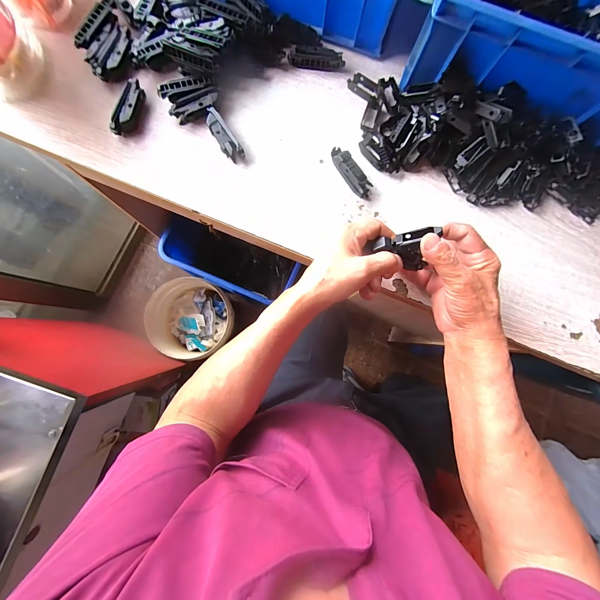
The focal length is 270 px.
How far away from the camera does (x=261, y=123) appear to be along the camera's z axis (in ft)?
1.256

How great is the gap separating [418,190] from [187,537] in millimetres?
458

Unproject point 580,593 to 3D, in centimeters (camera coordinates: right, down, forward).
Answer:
(21.8, 22.8, 20.8)

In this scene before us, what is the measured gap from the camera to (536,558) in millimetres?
233

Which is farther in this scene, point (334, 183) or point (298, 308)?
point (334, 183)

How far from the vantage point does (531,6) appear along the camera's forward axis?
0.391 meters

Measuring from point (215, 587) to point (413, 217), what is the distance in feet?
1.383

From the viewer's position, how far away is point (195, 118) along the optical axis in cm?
36.6

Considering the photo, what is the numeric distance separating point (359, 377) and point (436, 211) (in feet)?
2.905

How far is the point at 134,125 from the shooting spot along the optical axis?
1.193 ft

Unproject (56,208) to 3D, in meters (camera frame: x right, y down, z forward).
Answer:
(-0.678, -0.254, 0.744)

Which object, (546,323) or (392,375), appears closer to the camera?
(546,323)

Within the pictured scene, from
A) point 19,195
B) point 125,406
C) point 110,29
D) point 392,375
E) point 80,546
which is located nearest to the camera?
point 80,546

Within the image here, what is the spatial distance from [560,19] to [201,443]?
2.492 feet

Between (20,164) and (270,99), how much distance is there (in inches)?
25.71

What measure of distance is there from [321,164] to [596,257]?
423 millimetres

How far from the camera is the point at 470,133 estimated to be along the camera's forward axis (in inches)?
13.86

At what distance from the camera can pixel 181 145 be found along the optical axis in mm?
371

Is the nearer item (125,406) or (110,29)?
(110,29)

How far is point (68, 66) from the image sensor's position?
378 millimetres

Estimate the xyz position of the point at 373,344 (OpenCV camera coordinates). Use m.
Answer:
(0.317, 0.192, 1.157)

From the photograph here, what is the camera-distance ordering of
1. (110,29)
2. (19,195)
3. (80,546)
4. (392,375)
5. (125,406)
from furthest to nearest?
(392,375)
(19,195)
(125,406)
(110,29)
(80,546)

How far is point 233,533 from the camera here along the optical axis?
0.186m
